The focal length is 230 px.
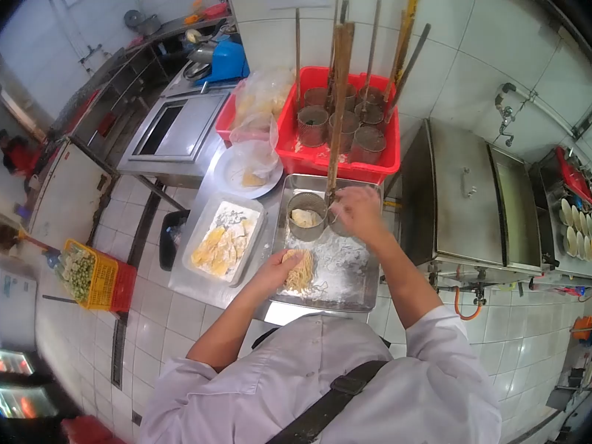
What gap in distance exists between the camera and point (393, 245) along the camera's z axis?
42.3cm

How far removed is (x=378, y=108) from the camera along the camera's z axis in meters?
0.69

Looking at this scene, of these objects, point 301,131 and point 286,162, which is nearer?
point 286,162

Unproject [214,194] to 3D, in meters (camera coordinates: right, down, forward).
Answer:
(-0.242, -0.081, 0.647)

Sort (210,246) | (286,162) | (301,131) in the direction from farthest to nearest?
(301,131), (286,162), (210,246)

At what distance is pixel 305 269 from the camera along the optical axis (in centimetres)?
48.6

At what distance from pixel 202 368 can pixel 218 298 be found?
0.27 meters

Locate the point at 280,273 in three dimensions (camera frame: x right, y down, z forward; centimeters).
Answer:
(-3.3, 10.6, 45.8)

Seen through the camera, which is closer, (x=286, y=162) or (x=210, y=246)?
(x=210, y=246)

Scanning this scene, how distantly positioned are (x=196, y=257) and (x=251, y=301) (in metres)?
0.26

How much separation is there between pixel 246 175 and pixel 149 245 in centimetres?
141.0

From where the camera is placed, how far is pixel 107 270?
118.1cm

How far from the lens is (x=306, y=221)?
63.7 cm

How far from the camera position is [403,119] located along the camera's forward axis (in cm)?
90.9

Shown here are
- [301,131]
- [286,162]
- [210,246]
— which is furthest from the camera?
[301,131]

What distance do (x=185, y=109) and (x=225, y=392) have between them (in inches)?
42.37

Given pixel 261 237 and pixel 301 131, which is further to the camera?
pixel 301 131

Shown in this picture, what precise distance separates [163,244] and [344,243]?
1.03 m

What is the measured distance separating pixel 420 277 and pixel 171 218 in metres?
1.25

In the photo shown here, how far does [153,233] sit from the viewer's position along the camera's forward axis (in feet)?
5.29

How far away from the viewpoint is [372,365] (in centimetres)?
24.9

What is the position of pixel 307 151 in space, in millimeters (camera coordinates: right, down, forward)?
(39, -237, 745)

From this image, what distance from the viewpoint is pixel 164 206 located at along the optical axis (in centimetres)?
169.6
